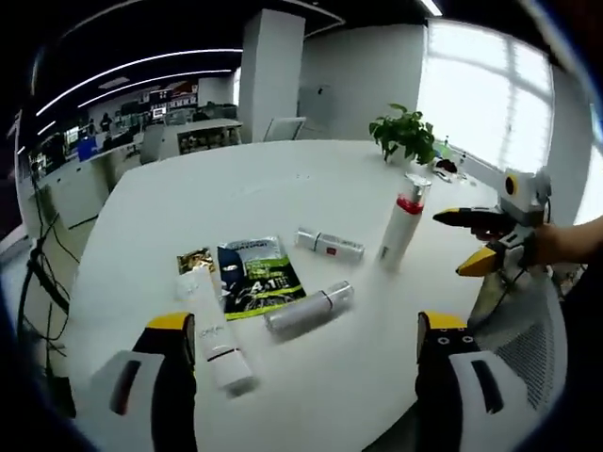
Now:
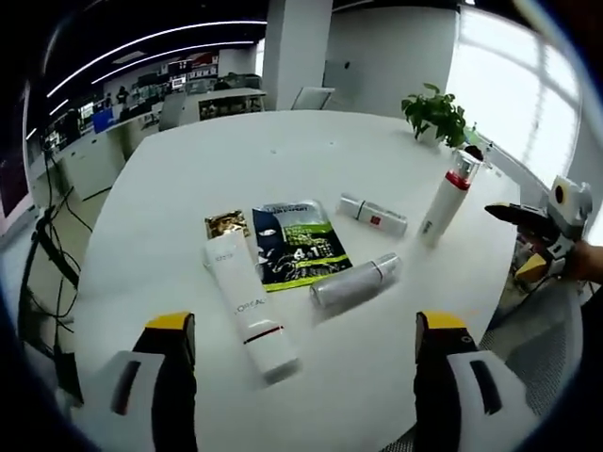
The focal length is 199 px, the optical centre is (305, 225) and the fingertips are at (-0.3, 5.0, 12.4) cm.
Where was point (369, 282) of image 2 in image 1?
[319, 311]
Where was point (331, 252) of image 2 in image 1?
[287, 284]
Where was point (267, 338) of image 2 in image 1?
[225, 358]
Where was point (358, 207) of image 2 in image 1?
[314, 240]
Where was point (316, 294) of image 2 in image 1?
[269, 322]
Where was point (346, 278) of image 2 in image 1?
[297, 307]
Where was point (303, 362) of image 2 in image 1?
[260, 379]
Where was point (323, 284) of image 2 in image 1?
[275, 314]
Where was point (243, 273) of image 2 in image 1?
[207, 303]
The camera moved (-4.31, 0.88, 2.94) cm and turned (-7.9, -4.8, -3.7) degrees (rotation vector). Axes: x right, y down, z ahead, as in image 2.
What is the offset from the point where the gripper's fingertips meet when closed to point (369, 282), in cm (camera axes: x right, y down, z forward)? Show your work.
Same point in image 1: (319, 311)
Lens distortion: too large to triangulate
Depth ≈ 21.4 cm
Right of the camera ≈ 7.4 cm
Down from the camera ≈ 6.6 cm
From the fingertips = (right, down, depth) - fingertips = (7.4, 6.6, 21.4) - (-0.3, 5.0, 12.4) = (7.7, 1.6, 9.0) cm
Between the fingers? no
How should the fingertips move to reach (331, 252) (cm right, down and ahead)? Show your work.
Same point in image 1: (287, 284)
Lens distortion: small
Corrected for the turn = (287, 284) rotated by (7.9, 4.8, 3.7) degrees = (301, 254)
Shift in x = 301 - 331 = -30 px
Pixels from centre = 301 - 305 = -4 px
Depth = (focal length × move right - pixels from centre × move ahead) / shift = (199 × (-4.31) - (-4) × 2.94) / (-30) = (-857.69 - (-11.76)) / (-30) = -845.93 / (-30) = 28.2 cm
Right of the camera = (x - centre x) × depth / focal length = (331 - 305) × 28.2 / 199 = 3.7 cm
Down from the camera = (y - centre y) × depth / focal length = (252 - 225) × 28.2 / 199 = 3.8 cm
From the fingertips = (right, down, depth) - fingertips = (3.7, 3.8, 28.2) - (-0.3, 5.0, 12.4) = (4.0, -1.2, 15.8) cm
Between the fingers? no
